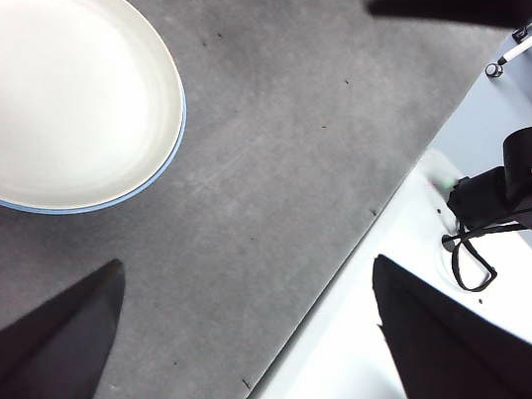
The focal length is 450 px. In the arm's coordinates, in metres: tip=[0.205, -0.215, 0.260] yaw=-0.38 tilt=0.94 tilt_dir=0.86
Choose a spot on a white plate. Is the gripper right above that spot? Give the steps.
White plate: pixel (56, 102)
Where the gripper would land: (114, 359)
Offset right in the picture ≈ -0.071 m
Offset up in the picture ≈ 0.157 m
Picture right, in the arm's axes = (cos(yaw), sin(yaw)) = (cos(-0.38), sin(-0.38)) = (0.929, -0.371)
Picture up, in the arm's axes = (-sin(yaw), cos(yaw)) = (0.371, 0.929)
Move = offset right × picture right + offset up × picture up = -0.071 × (0.929, -0.371) + 0.157 × (0.371, 0.929) = (-0.008, 0.172) m
New position = tip + move = (0.205, -0.215) + (-0.008, 0.172) = (0.197, -0.043) m
Distance to move = √((-0.008)² + 0.172²) = 0.172 m
Lined up (within 0.02 m)? 0.172 ≥ 0.02, so no
